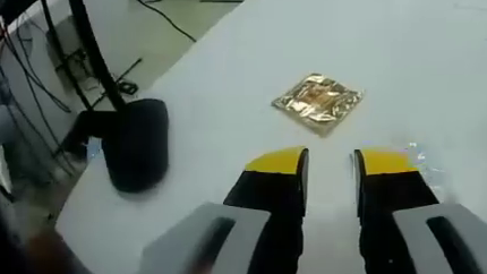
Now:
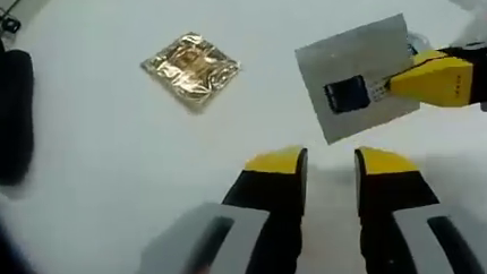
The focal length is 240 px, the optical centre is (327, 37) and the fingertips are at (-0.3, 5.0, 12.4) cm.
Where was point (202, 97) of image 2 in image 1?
[329, 124]
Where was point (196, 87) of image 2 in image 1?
[322, 116]
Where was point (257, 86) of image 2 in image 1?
[379, 111]
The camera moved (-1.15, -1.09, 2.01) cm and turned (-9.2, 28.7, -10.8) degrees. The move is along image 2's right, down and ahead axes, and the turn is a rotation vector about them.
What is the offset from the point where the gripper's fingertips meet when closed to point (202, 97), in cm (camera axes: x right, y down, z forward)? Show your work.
Match in image 1: (329, 124)
Lens distortion: too large to triangulate
Estimated depth: about 15.0 cm
Right of the camera: about -8.9 cm
Down from the camera: about 4.3 cm
Offset = (right, down, depth) - fingertips = (-8.9, 4.3, 15.0) - (-0.3, 5.0, 12.4) = (-8.6, -0.7, 2.6) cm
If I closed now, would that point be between the fingertips? no
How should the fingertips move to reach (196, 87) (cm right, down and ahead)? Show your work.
Match in image 1: (322, 116)
Lens distortion: too large to triangulate
Estimated depth: about 15.3 cm
Right of the camera: about -9.5 cm
Down from the camera: about 3.6 cm
Offset = (right, down, depth) - fingertips = (-9.5, 3.6, 15.3) - (-0.3, 5.0, 12.4) = (-9.2, -1.4, 2.9) cm
If I closed now, would that point be between the fingertips? no
